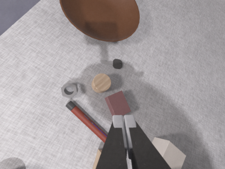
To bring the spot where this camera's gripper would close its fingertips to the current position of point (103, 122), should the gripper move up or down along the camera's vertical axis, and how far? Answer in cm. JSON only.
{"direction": "down", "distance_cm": 4.5}

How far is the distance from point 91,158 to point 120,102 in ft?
0.37

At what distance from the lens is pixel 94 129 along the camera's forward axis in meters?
0.22

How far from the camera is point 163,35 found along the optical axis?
353mm

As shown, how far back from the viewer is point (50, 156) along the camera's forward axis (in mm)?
201

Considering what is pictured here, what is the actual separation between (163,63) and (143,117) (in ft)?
0.52

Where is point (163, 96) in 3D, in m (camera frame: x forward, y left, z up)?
(0.302, -0.127, -0.031)

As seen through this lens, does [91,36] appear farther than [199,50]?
No

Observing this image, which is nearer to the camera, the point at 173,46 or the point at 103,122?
the point at 103,122

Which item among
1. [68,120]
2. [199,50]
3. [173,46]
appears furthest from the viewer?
[199,50]

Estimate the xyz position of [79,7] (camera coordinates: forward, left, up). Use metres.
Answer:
(0.282, 0.077, 0.177)

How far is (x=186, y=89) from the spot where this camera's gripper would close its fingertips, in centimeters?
29.9

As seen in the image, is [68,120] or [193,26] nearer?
[68,120]

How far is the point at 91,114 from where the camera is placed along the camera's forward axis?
23.7 cm

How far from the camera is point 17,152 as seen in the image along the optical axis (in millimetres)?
189

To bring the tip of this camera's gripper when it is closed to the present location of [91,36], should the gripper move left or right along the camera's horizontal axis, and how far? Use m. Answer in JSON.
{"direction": "left", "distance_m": 0.050}

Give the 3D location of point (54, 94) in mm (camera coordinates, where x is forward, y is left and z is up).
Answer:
(225, 107, -19)

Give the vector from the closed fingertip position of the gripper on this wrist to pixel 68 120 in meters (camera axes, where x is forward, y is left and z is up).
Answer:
(0.119, 0.089, -0.036)

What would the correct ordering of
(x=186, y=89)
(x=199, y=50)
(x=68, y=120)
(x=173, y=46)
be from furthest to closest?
(x=199, y=50)
(x=173, y=46)
(x=186, y=89)
(x=68, y=120)

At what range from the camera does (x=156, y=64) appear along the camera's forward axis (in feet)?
1.05

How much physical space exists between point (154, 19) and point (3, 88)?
39.6cm

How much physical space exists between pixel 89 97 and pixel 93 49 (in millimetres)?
110

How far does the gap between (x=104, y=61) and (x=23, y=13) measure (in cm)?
61.6

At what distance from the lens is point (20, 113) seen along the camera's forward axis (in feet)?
0.67

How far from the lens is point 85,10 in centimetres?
28.6

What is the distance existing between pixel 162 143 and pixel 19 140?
0.25 meters

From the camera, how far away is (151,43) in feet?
1.09
